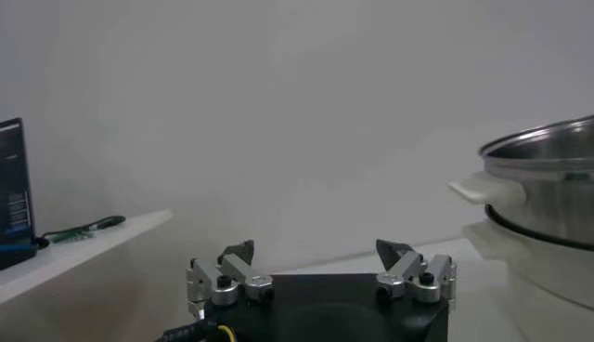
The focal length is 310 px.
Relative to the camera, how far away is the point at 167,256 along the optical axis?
0.763 metres

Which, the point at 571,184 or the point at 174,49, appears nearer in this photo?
the point at 571,184

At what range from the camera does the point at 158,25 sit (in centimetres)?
67.5

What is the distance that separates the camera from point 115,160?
0.745 metres

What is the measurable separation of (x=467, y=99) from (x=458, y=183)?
1.136 ft

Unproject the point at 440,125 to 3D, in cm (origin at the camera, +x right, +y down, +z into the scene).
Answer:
(29.0, -10.1, 61.7)

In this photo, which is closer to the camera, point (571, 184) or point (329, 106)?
point (571, 184)

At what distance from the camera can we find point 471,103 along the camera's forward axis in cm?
60.2

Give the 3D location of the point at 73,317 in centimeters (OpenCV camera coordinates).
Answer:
(-62.1, 39.2, 84.3)

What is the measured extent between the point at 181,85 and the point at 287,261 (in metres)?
0.469

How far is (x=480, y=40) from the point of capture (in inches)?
22.97

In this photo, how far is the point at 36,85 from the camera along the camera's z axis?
0.748 m

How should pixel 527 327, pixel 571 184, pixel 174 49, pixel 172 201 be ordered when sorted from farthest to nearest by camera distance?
pixel 172 201 → pixel 174 49 → pixel 527 327 → pixel 571 184

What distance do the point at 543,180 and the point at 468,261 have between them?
0.338 metres

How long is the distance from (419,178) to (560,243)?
1.289ft

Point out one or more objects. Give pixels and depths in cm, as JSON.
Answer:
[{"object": "steamer", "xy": [548, 176], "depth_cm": 24.7}]

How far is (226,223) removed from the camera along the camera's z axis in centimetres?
72.3

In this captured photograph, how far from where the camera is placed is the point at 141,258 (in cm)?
77.6
